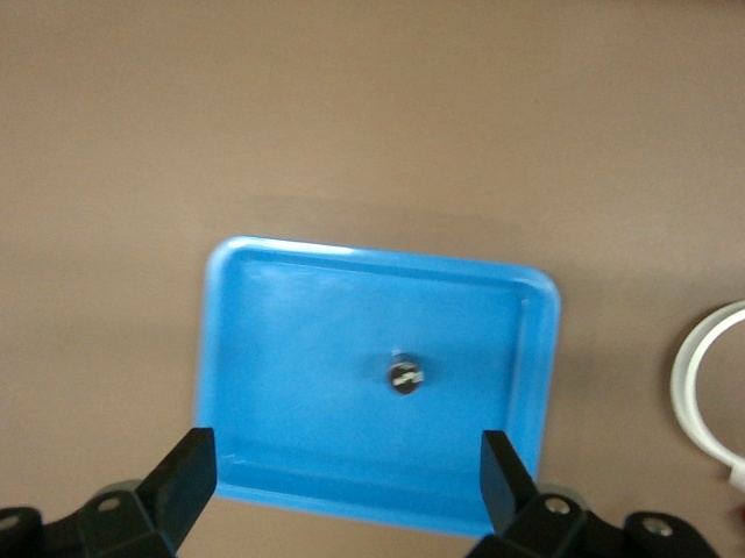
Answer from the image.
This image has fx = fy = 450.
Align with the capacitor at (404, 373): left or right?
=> I'd say right.
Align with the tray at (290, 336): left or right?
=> I'd say left.
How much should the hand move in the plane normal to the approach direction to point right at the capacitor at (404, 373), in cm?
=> The gripper should go 3.5 cm right and 4.0 cm down.
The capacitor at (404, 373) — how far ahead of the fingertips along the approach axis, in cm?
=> 24.1 cm in the pointing direction.
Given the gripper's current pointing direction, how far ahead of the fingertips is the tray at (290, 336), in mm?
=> Around 298 mm forward.
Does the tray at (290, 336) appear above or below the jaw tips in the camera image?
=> In the camera image, the tray at (290, 336) is above the jaw tips.
